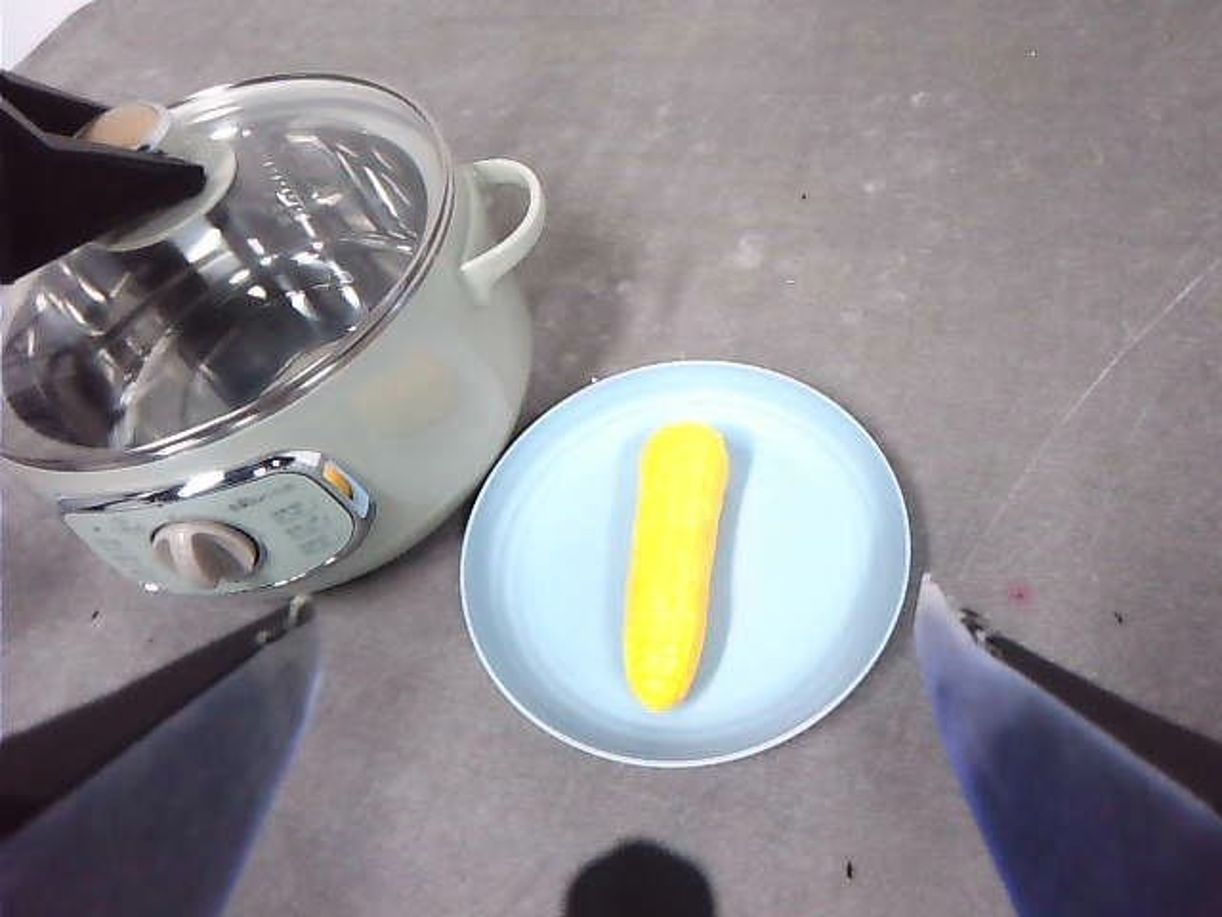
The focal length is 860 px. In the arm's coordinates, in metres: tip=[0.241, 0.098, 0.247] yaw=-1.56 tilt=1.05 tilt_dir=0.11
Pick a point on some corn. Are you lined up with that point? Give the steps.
Corn: pixel (674, 562)
Where the gripper would land if it went straight down: below the image
Gap right in the image ≈ -0.012 m
Gap up in the image ≈ 0.128 m
Image right, in the arm's axes = (cos(yaw), sin(yaw)) = (cos(-1.56), sin(-1.56)) = (0.011, -1.000)
Image up, in the arm's axes = (-sin(yaw), cos(yaw)) = (1.000, 0.011)
Move = gap right × image right + gap up × image up = -0.012 × (0.011, -1.000) + 0.128 × (1.000, 0.011) = (0.128, 0.013) m
Goal = tip + move = (0.241, 0.098) + (0.128, 0.013) = (0.369, 0.111) m
Distance to move = √(0.128² + 0.013²) = 0.129 m
Lined up (within 0.02 m)? 0.129 ≥ 0.02, so no
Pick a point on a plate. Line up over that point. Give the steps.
Plate: pixel (810, 574)
Where the gripper would land if it went straight down: below the image
Gap right in the image ≈ 0.046 m
Gap up in the image ≈ 0.136 m
Image right, in the arm's axes = (cos(yaw), sin(yaw)) = (cos(-1.56), sin(-1.56)) = (0.011, -1.000)
Image up, in the arm's axes = (-sin(yaw), cos(yaw)) = (1.000, 0.011)
Move = gap right × image right + gap up × image up = 0.046 × (0.011, -1.000) + 0.136 × (1.000, 0.011) = (0.137, -0.045) m
Goal = tip + move = (0.241, 0.098) + (0.137, -0.045) = (0.378, 0.053) m
Distance to move = √(0.137² + (-0.045)²) = 0.144 m
Lined up to begin with (within 0.02 m)? 0.144 ≥ 0.02, so no
